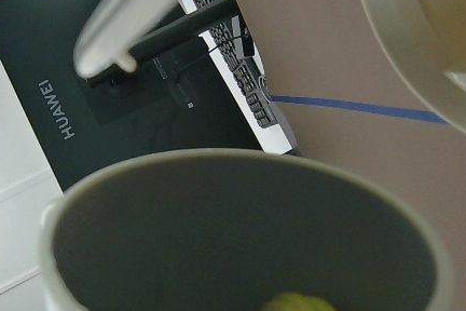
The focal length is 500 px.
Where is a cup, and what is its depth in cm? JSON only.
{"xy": [165, 248], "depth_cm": 14.2}
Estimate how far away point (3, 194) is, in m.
2.495
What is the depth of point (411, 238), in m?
0.117
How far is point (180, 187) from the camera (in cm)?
14.0
